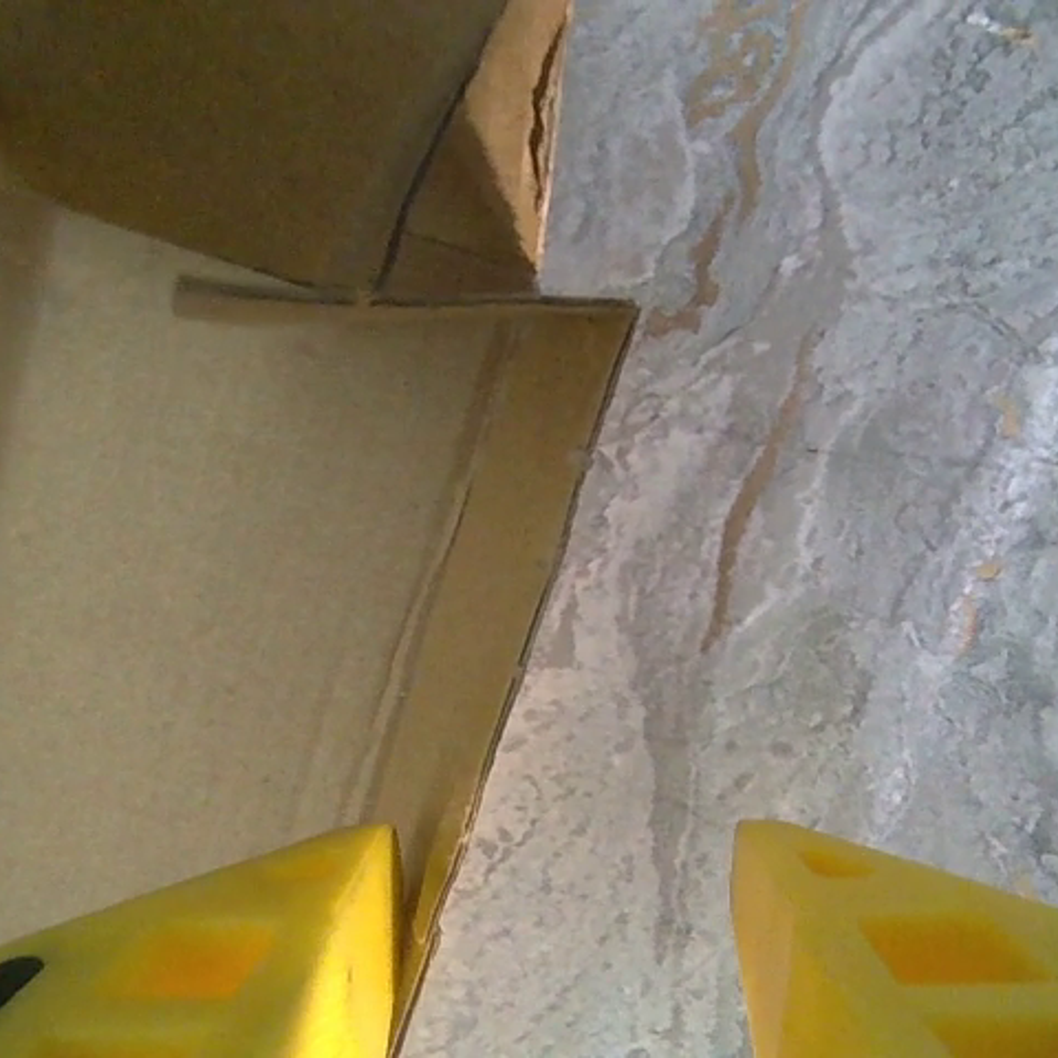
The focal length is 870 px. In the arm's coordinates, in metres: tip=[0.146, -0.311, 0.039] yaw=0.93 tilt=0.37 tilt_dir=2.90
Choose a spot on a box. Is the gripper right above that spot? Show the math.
Box: pixel (199, 530)
Where the gripper would land: (587, 765)
Gap right in the picture: about -0.054 m
Gap up in the picture: about 0.032 m
Picture right, in the arm's axes = (cos(yaw), sin(yaw)) = (cos(0.93), sin(0.93)) = (0.598, 0.802)
Picture up, in the arm's axes = (-sin(yaw), cos(yaw)) = (-0.802, 0.598)
Move = gap right * picture right + gap up * picture up = -0.054 * (0.598, 0.802) + 0.032 * (-0.802, 0.598) = (-0.058, -0.024) m
Goal = tip + move = (0.146, -0.311) + (-0.058, -0.024) = (0.088, -0.335) m
Length of the move = sqrt((-0.058)^2 + (-0.024)^2) = 0.063 m
Lined up (within 0.02 m)? 0.063 >= 0.02, so no
